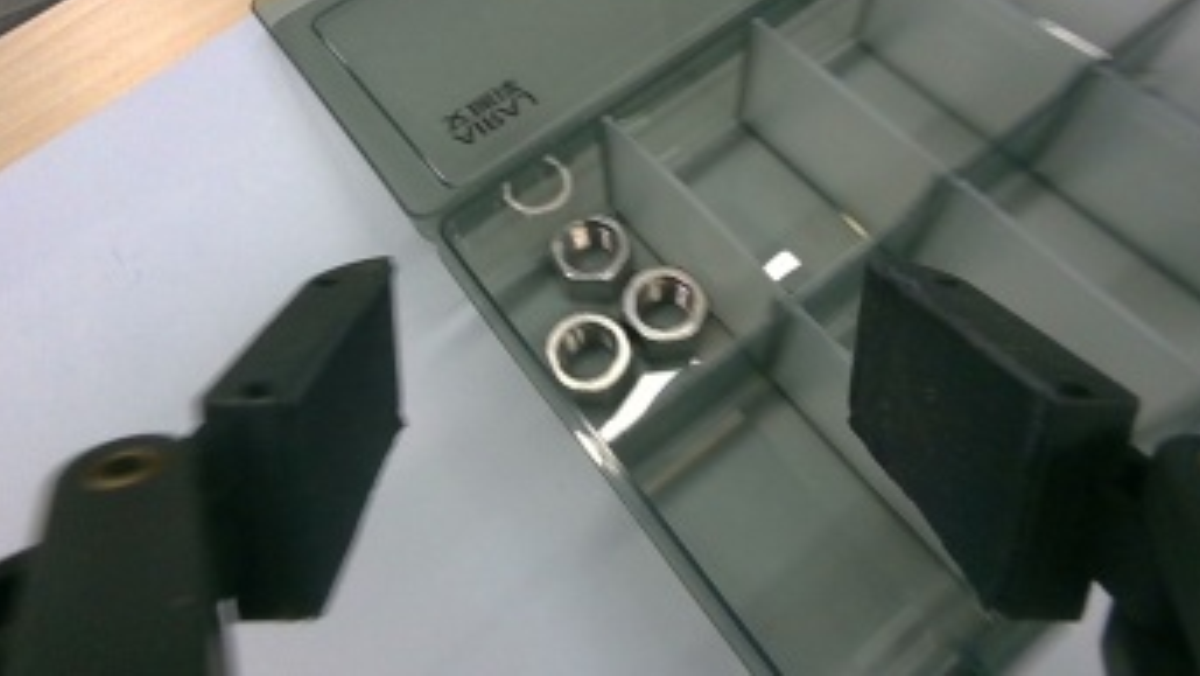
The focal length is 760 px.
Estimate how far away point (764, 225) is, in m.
0.212
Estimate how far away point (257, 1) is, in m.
0.269
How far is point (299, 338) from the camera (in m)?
0.077
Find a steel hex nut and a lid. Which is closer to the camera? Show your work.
Steel hex nut: pixel (589, 246), depth ≈ 20.8 cm
Lid: pixel (481, 36), depth ≈ 25.2 cm
Depths: 20.8 < 25.2
Answer: steel hex nut
